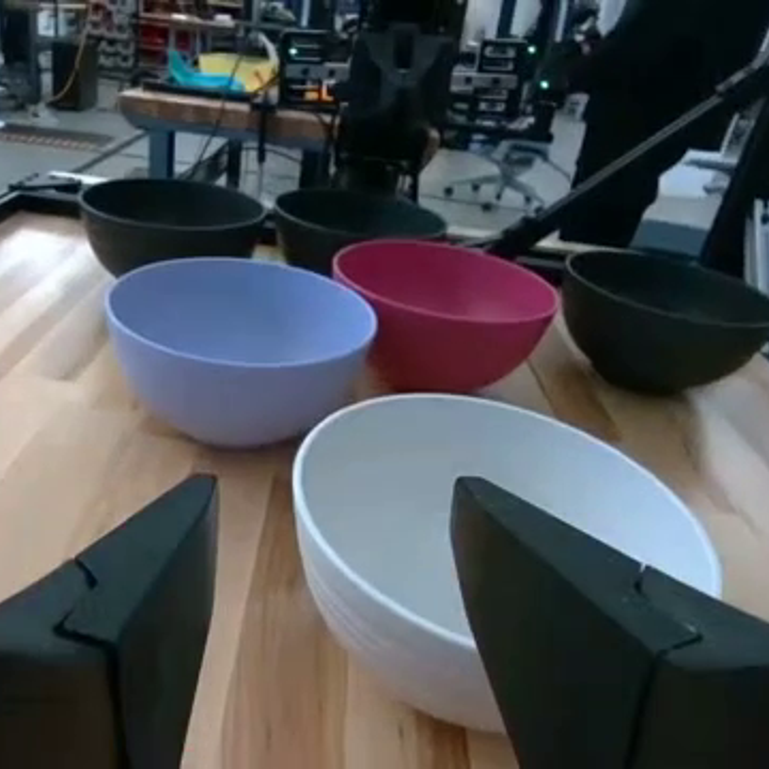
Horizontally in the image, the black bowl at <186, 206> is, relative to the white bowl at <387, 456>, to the left.
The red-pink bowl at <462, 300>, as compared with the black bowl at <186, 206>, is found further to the right in the image.
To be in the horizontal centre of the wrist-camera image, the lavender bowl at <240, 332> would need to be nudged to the right.
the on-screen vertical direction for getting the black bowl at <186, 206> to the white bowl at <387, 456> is down
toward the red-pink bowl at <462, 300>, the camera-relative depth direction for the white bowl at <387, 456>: farther
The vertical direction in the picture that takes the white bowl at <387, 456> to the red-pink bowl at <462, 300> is up.
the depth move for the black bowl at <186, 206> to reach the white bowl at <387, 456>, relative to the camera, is closer
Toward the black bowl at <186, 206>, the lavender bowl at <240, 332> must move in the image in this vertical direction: up.
